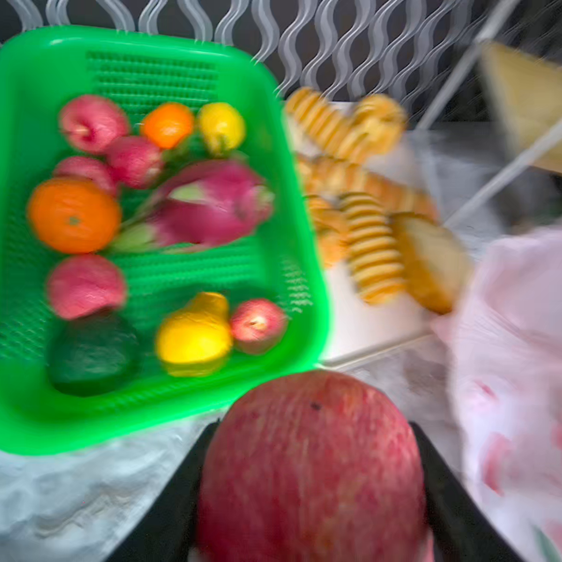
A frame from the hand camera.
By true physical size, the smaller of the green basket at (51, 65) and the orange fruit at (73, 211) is the orange fruit.
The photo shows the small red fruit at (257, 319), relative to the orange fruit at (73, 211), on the right.
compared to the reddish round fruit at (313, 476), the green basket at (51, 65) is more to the left in this shot.
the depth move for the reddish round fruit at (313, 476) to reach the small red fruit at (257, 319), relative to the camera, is farther
